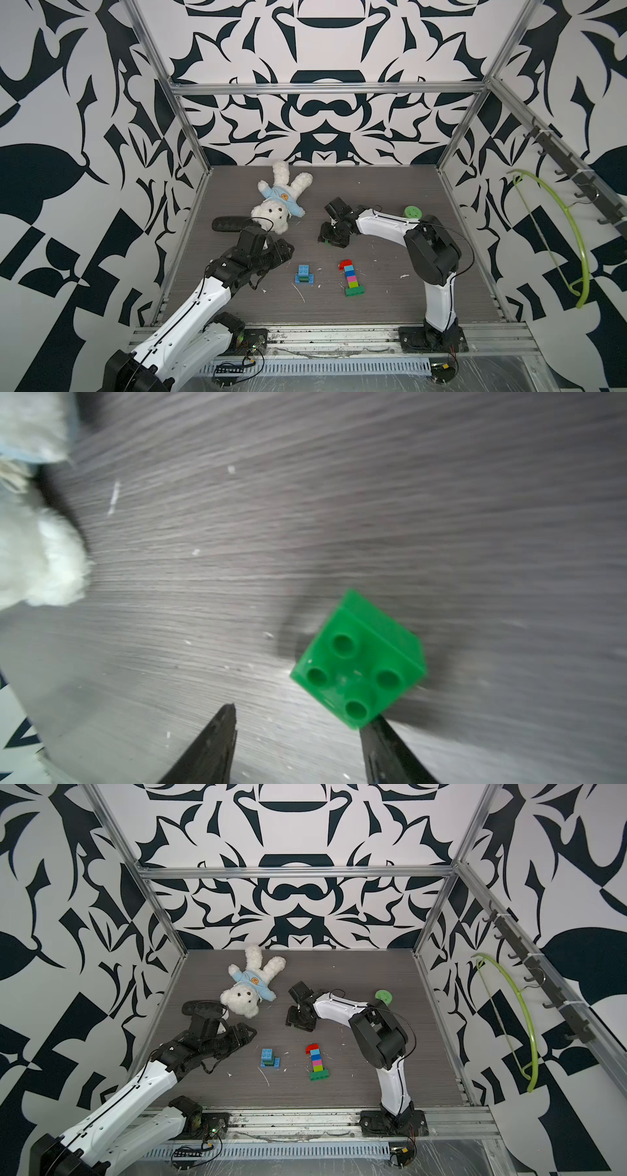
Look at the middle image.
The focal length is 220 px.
The up/down offset of the single green brick at pixel x=360, y=664 from the tool axis, in the gripper's frame, is 1.4 inches up.
To bring the tool in line with the single green brick at pixel x=360, y=664, nudge it right.
The z-distance from the camera to the single green brick at pixel x=360, y=664 is 2.8 inches.
